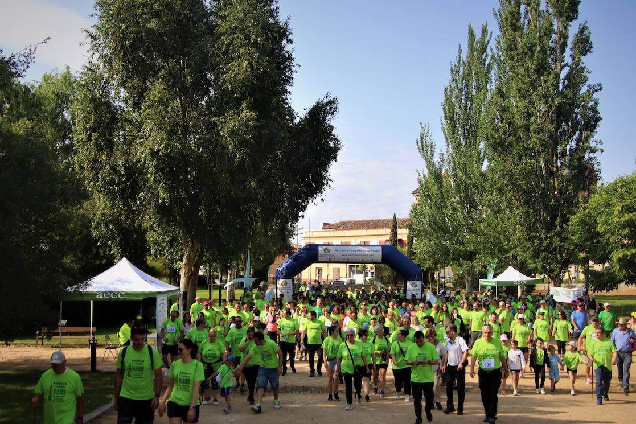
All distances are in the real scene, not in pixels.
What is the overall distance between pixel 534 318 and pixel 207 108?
14812 mm

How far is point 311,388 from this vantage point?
516 inches

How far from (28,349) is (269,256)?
1295 inches

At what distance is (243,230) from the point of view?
24.7 meters

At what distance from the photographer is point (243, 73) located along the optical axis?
868 inches

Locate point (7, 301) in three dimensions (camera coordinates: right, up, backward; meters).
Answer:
(-6.11, -1.76, -11.16)

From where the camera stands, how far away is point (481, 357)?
32.3ft

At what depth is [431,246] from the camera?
132 ft

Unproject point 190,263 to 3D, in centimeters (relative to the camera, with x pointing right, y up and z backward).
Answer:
(-582, -237, -2588)

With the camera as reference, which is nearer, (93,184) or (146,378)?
(146,378)

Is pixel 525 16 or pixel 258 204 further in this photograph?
pixel 525 16

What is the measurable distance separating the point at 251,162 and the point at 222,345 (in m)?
13.1

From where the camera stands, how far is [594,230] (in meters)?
25.6

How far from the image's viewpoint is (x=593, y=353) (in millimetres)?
11500

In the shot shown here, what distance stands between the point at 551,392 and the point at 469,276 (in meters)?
31.7

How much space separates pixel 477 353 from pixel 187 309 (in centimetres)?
1798

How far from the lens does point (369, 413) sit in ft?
35.2

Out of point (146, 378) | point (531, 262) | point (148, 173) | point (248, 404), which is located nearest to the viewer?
point (146, 378)

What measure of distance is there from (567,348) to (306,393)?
6.21 metres

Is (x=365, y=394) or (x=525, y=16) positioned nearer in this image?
(x=365, y=394)

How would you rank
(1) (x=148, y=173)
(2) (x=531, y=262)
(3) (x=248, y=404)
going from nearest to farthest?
(3) (x=248, y=404) → (1) (x=148, y=173) → (2) (x=531, y=262)

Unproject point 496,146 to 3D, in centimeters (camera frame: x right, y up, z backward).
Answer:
(982, 359, -3120)

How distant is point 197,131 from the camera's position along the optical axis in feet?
73.8
